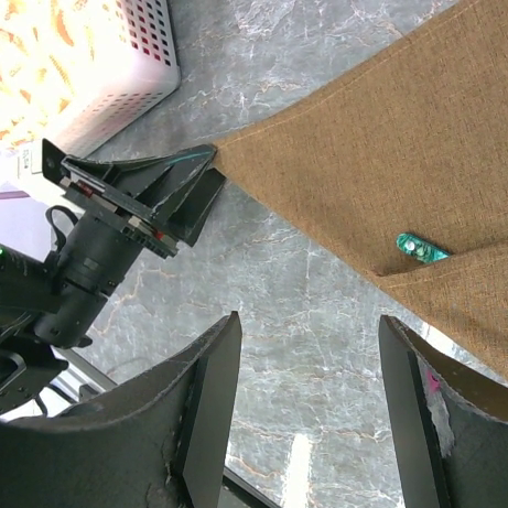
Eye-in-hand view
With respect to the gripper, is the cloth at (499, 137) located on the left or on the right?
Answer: right
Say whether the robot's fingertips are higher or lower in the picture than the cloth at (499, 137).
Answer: lower
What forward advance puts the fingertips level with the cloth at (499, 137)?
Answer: 5.7 inches
